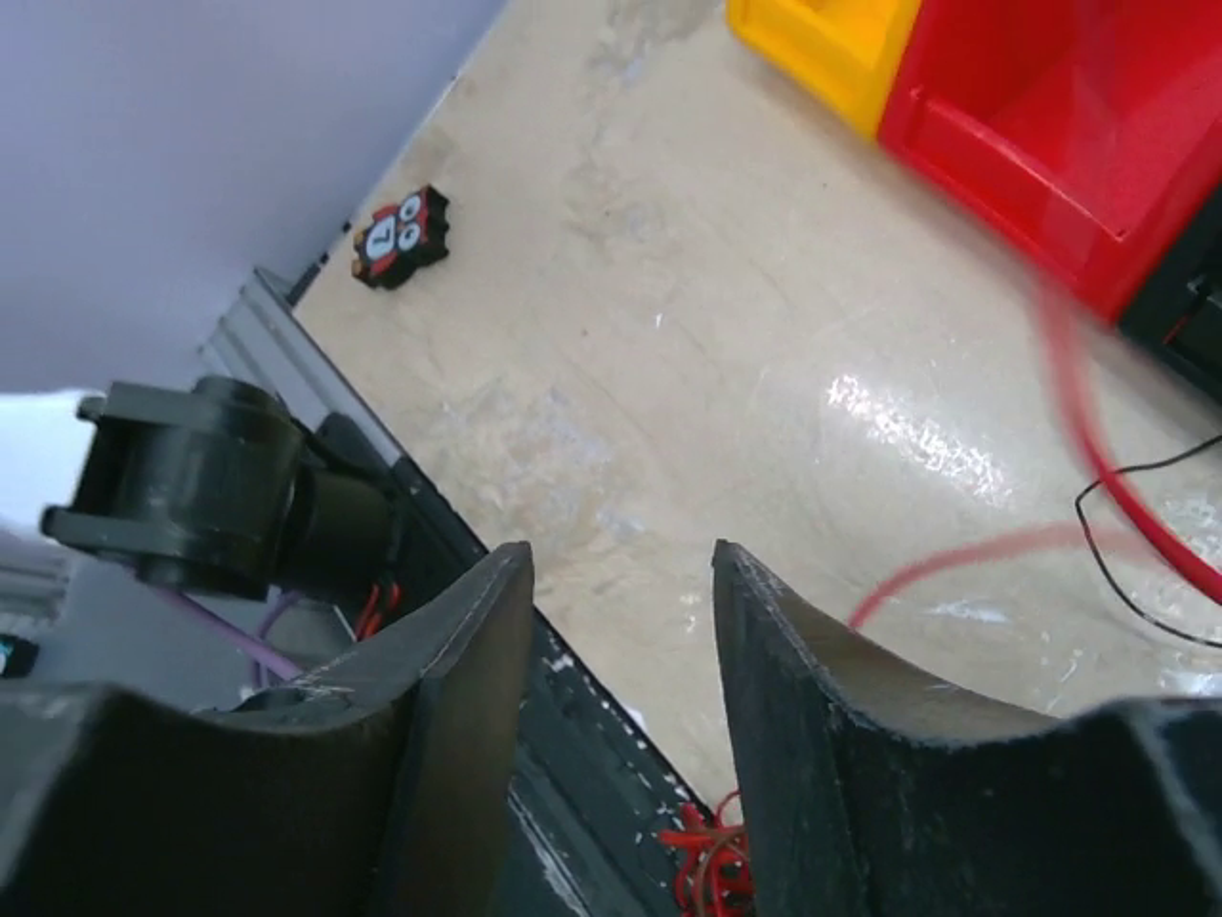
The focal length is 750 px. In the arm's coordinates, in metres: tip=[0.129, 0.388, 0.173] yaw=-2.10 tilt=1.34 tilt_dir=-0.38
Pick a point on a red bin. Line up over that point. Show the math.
Red bin: at (1066, 115)
Where the gripper would land: (851, 669)
Offset right in the image ≈ 0.112 m
Offset up in the image ≈ 0.200 m
Image right, in the arm's axes = (cos(yaw), sin(yaw)) = (cos(-2.10), sin(-2.10)) = (-0.505, -0.863)
Image up, in the arm's axes = (-sin(yaw), cos(yaw)) = (0.863, -0.505)
Move = offset right × image right + offset up × image up = 0.112 × (-0.505, -0.863) + 0.200 × (0.863, -0.505) = (0.116, -0.198) m
Goal = tip + move = (0.129, 0.388) + (0.116, -0.198) = (0.245, 0.190) m
Distance to move = √(0.116² + (-0.198)²) = 0.229 m
Lined up already (within 0.02 m)? 0.229 ≥ 0.02, so no
